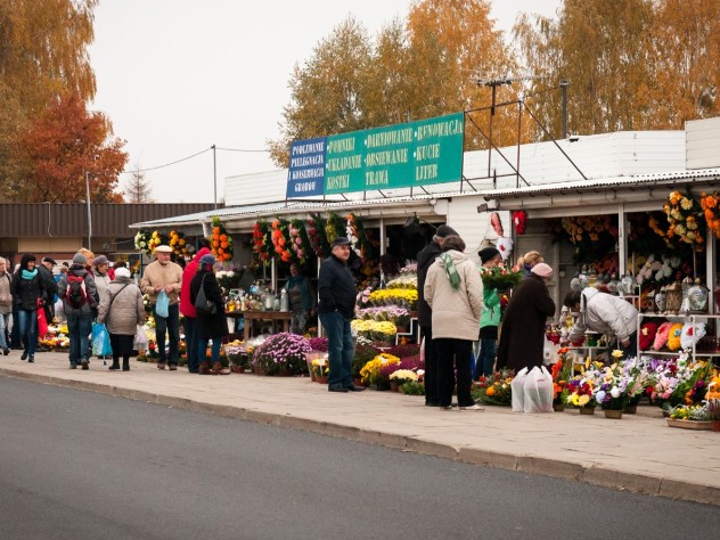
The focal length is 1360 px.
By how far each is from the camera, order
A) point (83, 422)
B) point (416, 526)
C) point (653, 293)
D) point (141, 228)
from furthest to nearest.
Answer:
1. point (141, 228)
2. point (653, 293)
3. point (83, 422)
4. point (416, 526)

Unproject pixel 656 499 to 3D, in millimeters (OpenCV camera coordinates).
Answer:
(2085, 1613, 9546)

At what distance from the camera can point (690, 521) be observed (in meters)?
8.66

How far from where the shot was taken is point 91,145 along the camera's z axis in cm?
7580

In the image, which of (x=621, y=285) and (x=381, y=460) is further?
(x=621, y=285)

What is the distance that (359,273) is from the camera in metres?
25.9

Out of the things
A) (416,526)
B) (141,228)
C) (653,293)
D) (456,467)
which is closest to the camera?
(416,526)

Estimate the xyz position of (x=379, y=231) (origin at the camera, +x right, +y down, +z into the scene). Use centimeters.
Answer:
(37, -71, 2539)

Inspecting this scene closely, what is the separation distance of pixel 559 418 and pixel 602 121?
147ft

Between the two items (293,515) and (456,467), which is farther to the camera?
(456,467)

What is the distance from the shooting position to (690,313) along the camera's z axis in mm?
17483

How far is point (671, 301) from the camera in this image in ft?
59.3

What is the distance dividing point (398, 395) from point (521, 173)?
378 inches

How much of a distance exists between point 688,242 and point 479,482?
313 inches

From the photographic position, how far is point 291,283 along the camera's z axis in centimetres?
2639

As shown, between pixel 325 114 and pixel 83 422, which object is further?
pixel 325 114

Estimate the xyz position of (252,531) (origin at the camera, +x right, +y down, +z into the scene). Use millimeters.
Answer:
(-651, 1581, 8211)

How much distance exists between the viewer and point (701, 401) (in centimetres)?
1438

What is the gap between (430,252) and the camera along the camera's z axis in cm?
1622

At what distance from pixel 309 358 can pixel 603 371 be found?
571 centimetres

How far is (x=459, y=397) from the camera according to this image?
49.8 ft

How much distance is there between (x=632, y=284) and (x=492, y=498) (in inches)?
391

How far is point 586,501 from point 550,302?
5805mm
